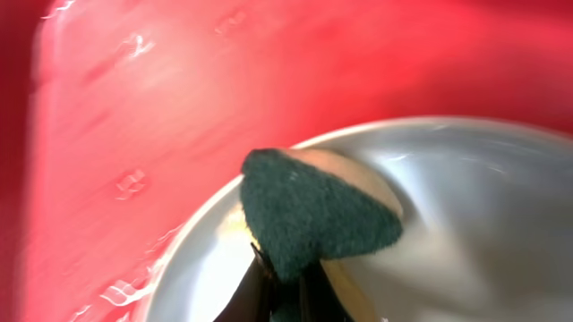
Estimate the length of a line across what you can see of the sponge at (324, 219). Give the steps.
True size ≈ 4.7 cm
Endpoints: (306, 150), (344, 291)
Size in pixels = sqrt((344 - 306)^2 + (291 - 150)^2) = 146 px
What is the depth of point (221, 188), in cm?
10.8
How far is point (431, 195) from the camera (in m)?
0.09
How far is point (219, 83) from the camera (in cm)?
10.4
